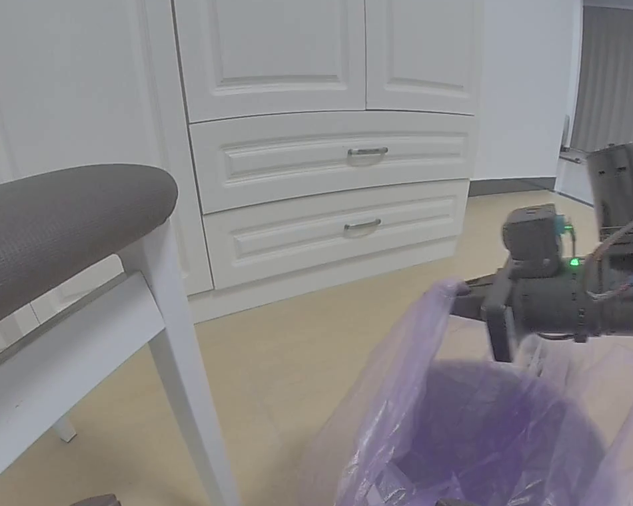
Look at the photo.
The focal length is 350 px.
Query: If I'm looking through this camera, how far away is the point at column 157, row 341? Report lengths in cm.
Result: It's roughly 20.4 centimetres from the lens.
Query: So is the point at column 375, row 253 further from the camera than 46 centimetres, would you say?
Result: Yep
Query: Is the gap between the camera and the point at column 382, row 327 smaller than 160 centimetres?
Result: Yep
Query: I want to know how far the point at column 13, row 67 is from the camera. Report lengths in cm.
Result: Looks like 43.6 centimetres.
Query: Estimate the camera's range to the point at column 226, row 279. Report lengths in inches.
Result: About 30.7 inches.
